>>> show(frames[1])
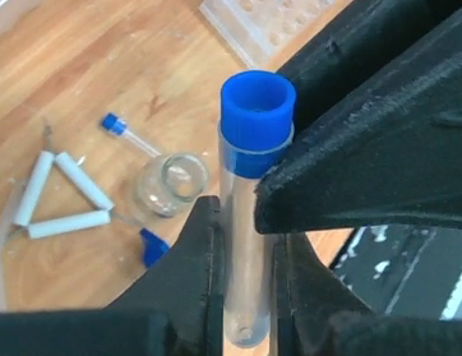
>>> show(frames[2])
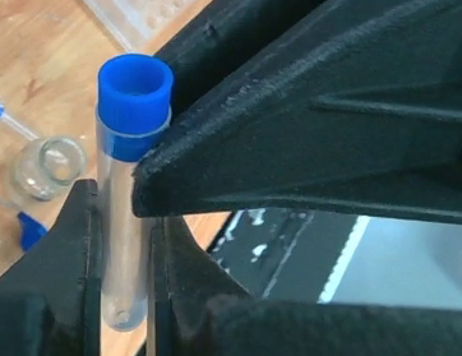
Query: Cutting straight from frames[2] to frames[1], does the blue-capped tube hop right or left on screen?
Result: right
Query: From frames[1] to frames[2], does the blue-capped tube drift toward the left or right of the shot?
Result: left
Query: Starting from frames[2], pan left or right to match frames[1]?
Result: left
